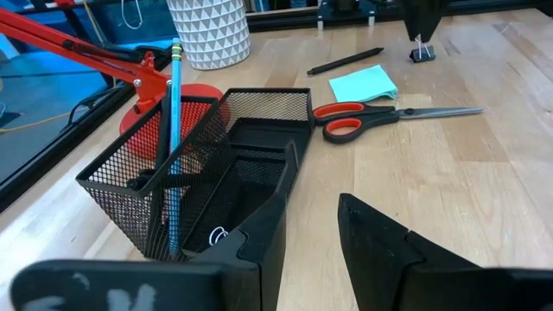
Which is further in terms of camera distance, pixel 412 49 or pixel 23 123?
pixel 23 123

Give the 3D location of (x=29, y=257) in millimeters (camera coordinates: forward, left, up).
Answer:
(253, 228, -91)

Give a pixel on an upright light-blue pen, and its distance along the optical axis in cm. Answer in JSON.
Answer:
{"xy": [174, 130], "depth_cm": 22.9}

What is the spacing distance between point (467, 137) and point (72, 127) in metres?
0.507

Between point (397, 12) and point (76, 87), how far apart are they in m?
3.385

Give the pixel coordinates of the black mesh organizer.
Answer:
(233, 155)

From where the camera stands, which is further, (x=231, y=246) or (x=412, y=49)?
(x=412, y=49)

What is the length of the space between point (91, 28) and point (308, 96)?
2975 millimetres

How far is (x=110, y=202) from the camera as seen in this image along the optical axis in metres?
0.178

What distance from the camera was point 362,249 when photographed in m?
0.079

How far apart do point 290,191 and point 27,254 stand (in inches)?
9.89

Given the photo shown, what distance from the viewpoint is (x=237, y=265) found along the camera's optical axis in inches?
2.20

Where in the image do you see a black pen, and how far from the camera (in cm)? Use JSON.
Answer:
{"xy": [346, 60], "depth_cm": 46.1}

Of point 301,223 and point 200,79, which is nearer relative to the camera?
point 301,223

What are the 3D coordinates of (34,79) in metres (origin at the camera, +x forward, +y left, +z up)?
(3.306, 2.914, 0.952)

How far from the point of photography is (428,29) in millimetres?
402

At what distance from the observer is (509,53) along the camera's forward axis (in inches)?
16.17

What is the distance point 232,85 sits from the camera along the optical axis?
46.5cm

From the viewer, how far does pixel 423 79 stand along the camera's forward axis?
1.284 feet

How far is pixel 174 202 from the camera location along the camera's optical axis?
20.7 cm
